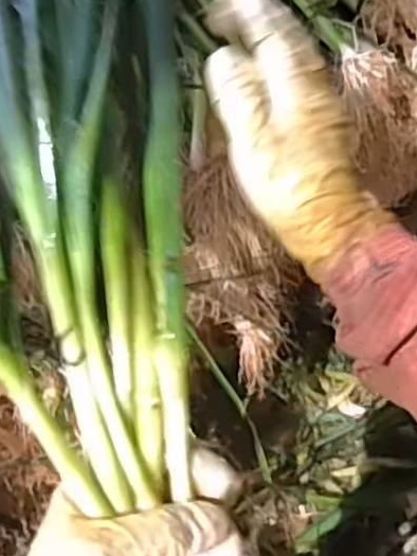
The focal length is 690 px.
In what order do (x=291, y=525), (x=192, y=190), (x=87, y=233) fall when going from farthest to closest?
(x=291, y=525)
(x=192, y=190)
(x=87, y=233)

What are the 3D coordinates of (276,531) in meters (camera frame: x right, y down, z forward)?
(0.070, 0.263, 0.718)

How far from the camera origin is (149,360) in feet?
1.083

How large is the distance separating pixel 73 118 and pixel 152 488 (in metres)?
0.192

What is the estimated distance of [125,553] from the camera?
0.946 ft

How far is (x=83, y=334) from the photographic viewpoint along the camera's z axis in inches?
12.96

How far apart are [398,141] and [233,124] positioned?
27.8 centimetres

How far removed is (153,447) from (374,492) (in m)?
0.486

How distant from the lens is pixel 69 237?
0.342 metres

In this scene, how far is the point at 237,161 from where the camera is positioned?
14.60 inches

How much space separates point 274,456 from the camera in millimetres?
744

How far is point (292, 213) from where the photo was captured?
362mm

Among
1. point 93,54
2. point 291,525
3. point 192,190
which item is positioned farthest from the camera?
point 291,525

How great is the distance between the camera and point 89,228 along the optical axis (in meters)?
0.342

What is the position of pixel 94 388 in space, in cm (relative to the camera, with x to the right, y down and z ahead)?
(-5.4, 5.2, 32.3)

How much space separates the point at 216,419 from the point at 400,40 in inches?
16.00

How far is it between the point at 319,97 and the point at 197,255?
21.2cm

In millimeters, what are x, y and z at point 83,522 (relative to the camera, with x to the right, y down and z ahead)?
(-56, 109, 306)

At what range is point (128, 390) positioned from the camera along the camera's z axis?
32.5cm

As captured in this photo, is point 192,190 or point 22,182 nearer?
point 22,182

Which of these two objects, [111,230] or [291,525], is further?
[291,525]

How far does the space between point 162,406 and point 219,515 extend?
5.5cm
